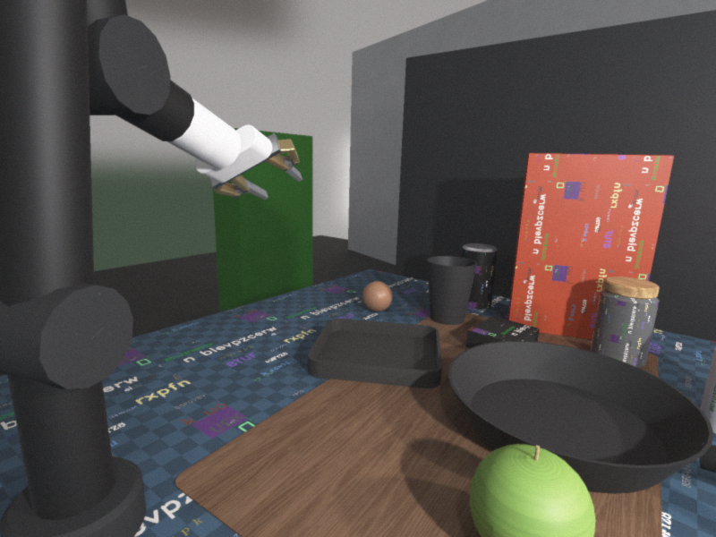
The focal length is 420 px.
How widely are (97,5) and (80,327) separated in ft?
0.68

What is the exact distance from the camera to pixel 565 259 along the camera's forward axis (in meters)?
0.66

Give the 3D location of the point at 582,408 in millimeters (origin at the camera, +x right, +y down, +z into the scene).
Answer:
(254, 159, 472)

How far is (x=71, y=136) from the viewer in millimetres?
243

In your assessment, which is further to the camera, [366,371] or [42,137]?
[366,371]

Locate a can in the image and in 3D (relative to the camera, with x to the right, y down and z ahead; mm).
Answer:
(481,276), at (233, 14, 783)

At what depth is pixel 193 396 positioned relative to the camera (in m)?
0.48

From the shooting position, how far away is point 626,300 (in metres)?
0.56

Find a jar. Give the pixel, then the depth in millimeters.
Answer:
[626, 319], 559 millimeters

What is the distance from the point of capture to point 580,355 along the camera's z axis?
0.53 m

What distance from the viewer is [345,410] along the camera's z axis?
463 mm

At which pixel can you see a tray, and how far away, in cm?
(378, 352), 60.4 cm

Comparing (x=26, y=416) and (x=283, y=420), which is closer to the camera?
(x=26, y=416)

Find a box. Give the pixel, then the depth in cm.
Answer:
[583, 234], 64.8 cm

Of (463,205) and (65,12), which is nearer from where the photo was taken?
(65,12)

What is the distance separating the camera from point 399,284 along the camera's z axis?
0.97 meters

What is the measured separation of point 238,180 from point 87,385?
0.29m

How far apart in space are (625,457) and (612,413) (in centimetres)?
8.1

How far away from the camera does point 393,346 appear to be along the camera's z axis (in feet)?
2.04

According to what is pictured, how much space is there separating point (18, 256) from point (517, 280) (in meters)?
0.65

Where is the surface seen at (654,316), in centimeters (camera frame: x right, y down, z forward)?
(39.8, 6.4, 55.9)
